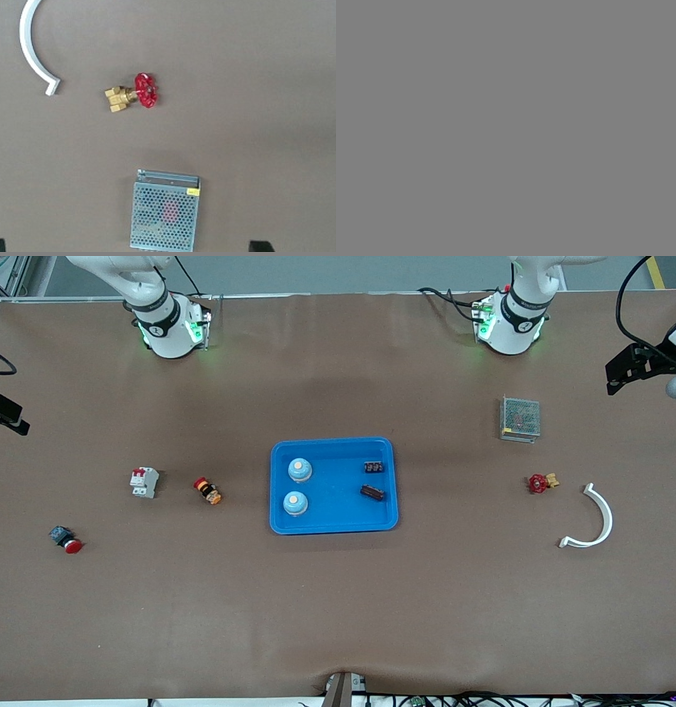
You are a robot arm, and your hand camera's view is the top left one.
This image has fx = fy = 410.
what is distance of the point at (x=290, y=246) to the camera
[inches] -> 26.5in
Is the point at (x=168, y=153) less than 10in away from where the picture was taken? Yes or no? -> no
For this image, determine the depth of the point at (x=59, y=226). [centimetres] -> 68.8cm
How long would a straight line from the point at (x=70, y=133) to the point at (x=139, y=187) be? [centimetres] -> 14.0cm
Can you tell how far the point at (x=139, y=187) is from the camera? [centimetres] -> 62.2cm
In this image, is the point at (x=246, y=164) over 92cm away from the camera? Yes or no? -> no
